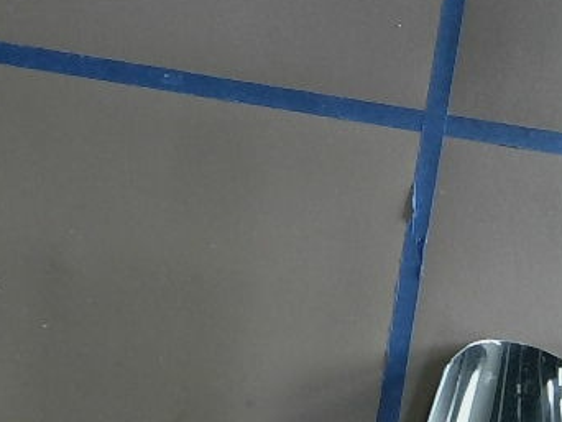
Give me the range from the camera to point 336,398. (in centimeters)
35.2 centimeters
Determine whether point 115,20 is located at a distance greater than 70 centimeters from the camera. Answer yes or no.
No
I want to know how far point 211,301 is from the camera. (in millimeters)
357 millimeters
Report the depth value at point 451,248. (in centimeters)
35.7 centimeters
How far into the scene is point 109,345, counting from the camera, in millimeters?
356 millimeters
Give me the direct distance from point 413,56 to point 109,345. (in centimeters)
19.9 centimeters
